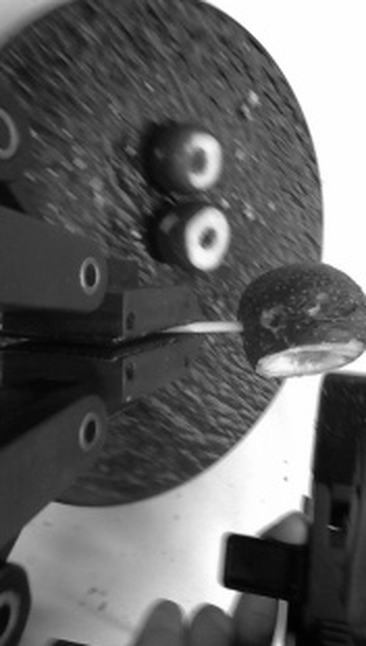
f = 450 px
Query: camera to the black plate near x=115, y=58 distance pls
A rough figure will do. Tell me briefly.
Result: Depth: 151 mm.
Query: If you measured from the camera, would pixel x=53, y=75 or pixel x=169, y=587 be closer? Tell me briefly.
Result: Pixel x=53, y=75, it seems.
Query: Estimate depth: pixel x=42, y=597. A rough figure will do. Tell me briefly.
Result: I'd say 209 mm.
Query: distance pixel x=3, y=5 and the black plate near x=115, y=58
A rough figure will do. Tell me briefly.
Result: I'd say 39 mm.
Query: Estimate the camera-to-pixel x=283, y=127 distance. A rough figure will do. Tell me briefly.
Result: That's 218 mm.
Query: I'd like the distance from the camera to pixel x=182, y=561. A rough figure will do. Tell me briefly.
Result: 273 mm, roughly.
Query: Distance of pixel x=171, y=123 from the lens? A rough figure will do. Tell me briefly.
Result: It's about 180 mm away.
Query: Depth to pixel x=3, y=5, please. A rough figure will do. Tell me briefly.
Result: 139 mm or so.
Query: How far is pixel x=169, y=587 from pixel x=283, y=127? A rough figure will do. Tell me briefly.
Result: They're about 259 mm apart.
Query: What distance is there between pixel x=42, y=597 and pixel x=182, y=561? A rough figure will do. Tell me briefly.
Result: Looks like 90 mm.
